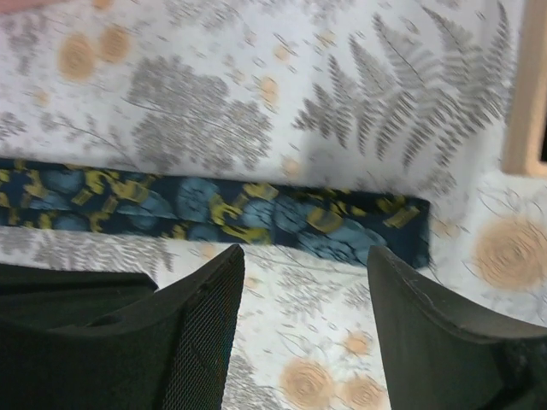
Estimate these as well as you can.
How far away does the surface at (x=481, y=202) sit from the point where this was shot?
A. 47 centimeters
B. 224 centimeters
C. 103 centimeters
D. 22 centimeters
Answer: D
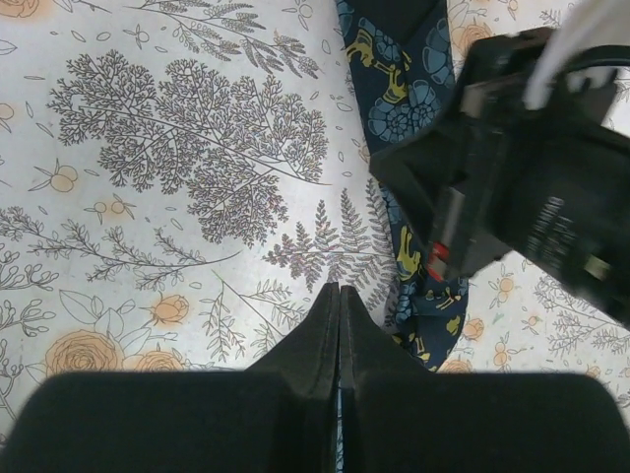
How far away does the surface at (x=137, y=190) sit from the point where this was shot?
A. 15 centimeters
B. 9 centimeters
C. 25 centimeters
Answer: C
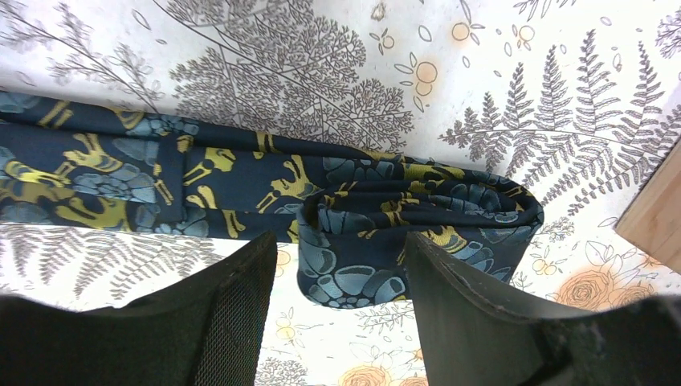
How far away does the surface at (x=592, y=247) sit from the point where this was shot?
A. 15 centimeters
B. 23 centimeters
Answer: B
